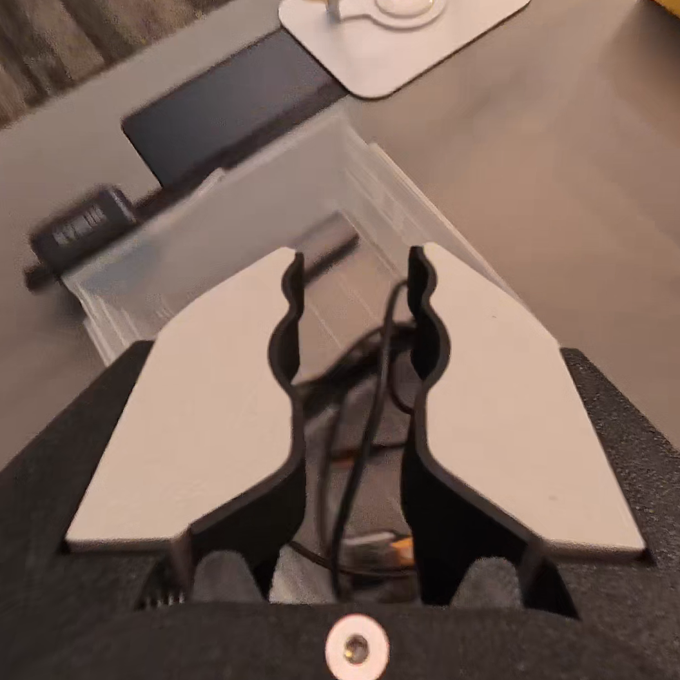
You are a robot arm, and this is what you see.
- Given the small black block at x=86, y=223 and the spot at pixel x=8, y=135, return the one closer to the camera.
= small black block at x=86, y=223
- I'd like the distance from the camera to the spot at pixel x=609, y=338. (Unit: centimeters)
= 38.3
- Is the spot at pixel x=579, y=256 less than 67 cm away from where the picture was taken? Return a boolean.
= true
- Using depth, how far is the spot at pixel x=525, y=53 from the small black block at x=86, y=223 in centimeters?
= 41.9
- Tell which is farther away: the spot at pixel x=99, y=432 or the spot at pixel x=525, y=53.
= spot at pixel x=525, y=53
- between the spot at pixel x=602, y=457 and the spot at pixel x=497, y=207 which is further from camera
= spot at pixel x=497, y=207
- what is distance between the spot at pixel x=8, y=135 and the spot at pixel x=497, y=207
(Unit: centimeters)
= 46.2
